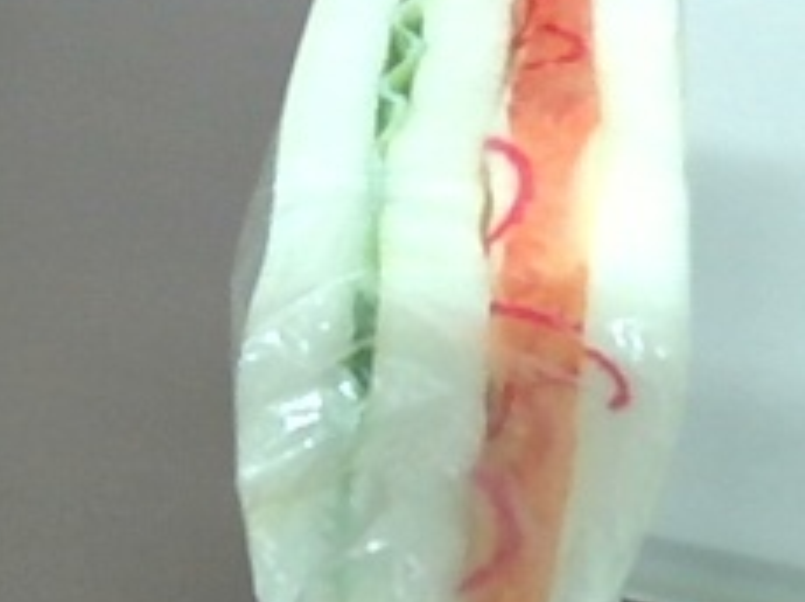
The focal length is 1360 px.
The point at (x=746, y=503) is 0.0cm above the work surface.
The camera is 40.6cm above the work surface.
